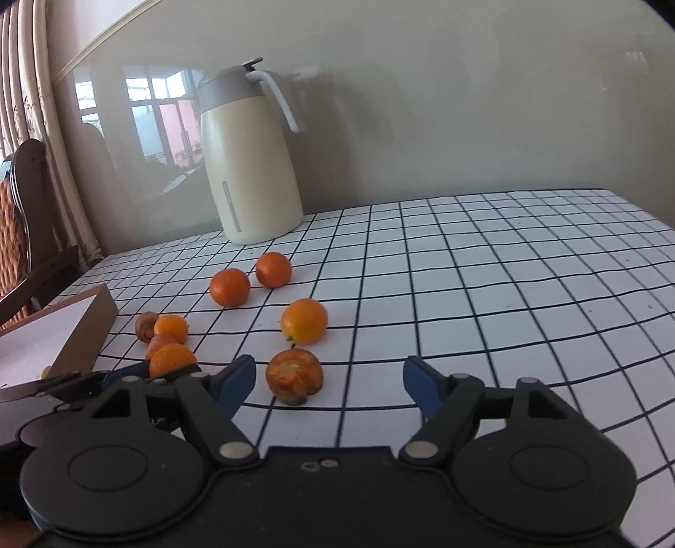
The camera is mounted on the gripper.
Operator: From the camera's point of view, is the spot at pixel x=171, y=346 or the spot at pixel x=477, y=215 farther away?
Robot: The spot at pixel x=477, y=215.
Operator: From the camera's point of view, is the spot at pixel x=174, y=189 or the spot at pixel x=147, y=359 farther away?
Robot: The spot at pixel x=174, y=189.
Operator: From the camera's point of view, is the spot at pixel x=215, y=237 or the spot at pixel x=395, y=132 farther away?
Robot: The spot at pixel x=215, y=237.
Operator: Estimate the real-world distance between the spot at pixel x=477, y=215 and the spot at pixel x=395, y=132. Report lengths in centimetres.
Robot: 20.1 cm.
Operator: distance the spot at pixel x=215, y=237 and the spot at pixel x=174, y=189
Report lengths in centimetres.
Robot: 17.1 cm.
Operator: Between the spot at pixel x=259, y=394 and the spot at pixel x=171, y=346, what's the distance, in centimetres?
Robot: 7.6 cm.
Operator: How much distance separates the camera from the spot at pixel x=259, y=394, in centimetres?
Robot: 20.0 cm.
